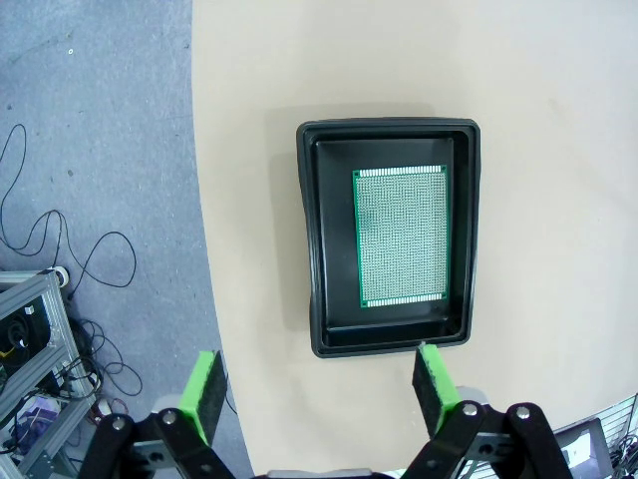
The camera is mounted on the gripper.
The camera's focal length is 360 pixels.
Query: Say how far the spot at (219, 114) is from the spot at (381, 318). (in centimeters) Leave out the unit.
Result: 22
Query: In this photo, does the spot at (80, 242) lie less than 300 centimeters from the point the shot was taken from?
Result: yep
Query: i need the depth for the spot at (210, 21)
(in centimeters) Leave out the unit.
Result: 25
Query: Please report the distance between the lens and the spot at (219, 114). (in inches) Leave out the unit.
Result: 11
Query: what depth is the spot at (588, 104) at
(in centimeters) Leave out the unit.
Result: 27
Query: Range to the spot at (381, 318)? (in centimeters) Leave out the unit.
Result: 31
